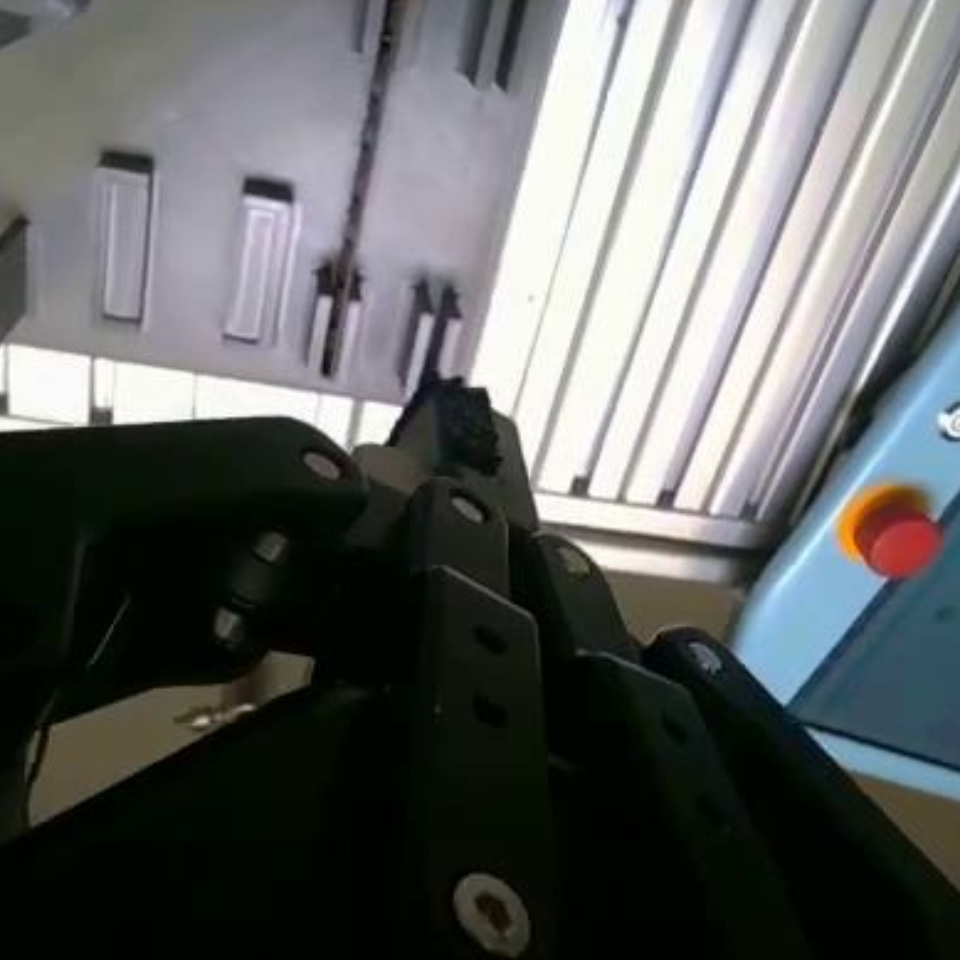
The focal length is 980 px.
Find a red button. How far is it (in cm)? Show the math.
Location: (899, 536)
Edge pixels: (869, 510), (925, 566)
Apparent size = sqrt((925 - 869)^2 + (566 - 510)^2) = 79 px
True size ≈ 3.0 cm
Distance = focal length * true size / apparent size = 980 * 3.0 / 79 = 37.2 cm
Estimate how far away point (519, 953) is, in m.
0.061
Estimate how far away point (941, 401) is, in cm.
36.1
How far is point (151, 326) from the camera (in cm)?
35.3
